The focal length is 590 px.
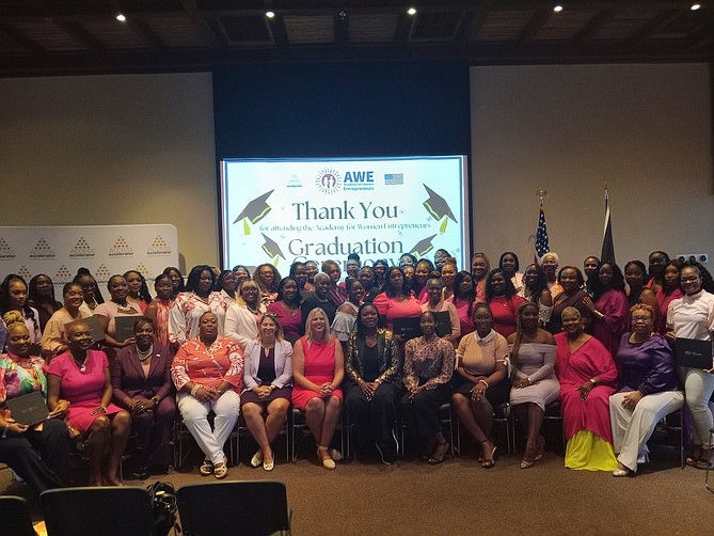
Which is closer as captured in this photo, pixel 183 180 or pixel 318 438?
pixel 318 438

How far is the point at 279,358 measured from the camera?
5.30 meters

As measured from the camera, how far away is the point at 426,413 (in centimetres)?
504

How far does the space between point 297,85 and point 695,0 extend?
518 cm

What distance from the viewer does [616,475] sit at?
461 centimetres

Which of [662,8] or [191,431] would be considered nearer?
[191,431]

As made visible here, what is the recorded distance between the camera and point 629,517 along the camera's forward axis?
3.84m

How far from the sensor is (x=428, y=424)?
5039 millimetres

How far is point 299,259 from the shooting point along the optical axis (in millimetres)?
8438

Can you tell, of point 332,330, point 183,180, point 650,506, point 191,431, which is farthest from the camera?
point 183,180

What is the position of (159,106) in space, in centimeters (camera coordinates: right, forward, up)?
(-291, 868, 238)

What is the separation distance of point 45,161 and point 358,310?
5.78 m

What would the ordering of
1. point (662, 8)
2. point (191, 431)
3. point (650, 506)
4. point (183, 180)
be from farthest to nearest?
point (183, 180), point (662, 8), point (191, 431), point (650, 506)

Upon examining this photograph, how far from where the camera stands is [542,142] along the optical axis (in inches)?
346

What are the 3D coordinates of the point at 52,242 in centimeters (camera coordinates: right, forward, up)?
(-415, 806, 34)

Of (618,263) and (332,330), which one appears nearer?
(332,330)

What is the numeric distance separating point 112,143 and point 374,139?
3.86m

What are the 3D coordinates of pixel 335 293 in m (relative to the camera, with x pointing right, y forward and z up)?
(-0.23, 6.30, -0.27)

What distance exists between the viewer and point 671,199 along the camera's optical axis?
8.89 meters

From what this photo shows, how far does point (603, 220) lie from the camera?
8833 millimetres

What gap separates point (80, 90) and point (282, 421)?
638cm

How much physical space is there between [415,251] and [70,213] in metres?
5.11

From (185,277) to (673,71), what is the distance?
26.2 ft
